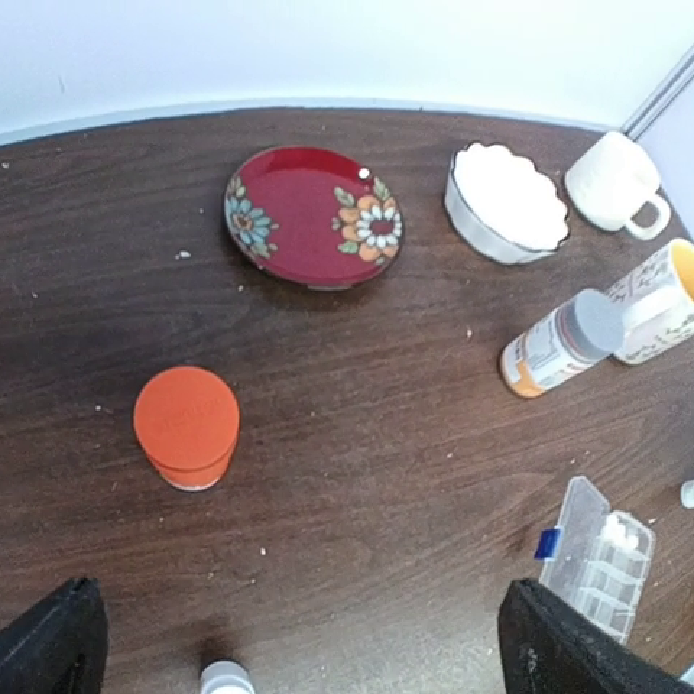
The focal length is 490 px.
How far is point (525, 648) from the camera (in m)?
0.080
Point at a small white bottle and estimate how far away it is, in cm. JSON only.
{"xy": [220, 675], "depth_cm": 25.9}
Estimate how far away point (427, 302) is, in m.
0.414
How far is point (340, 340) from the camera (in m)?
0.383
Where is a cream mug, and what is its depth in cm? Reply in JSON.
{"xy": [670, 297], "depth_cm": 34.1}
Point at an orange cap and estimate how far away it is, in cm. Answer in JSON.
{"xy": [185, 418], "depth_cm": 23.0}
